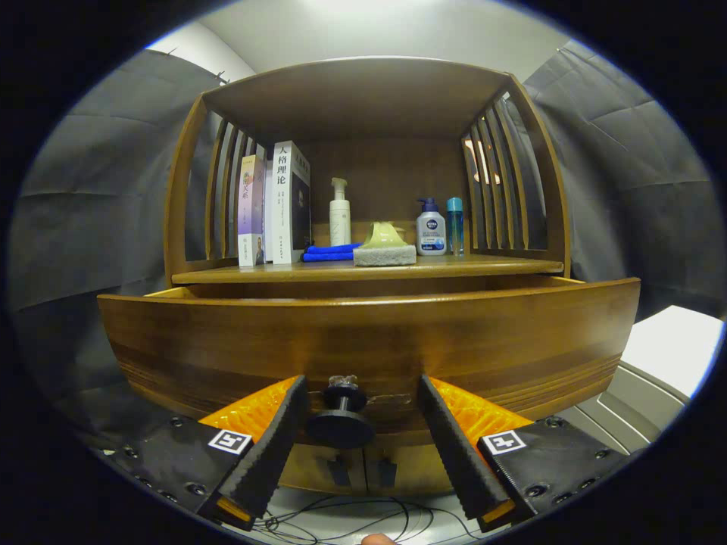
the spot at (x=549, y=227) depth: 0.263 metres
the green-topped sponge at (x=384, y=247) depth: 0.278 metres
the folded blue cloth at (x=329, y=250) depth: 0.451 metres
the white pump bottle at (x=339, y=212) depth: 0.504 metres
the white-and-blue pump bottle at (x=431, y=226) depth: 0.503 metres
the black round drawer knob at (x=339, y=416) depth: 0.105 metres
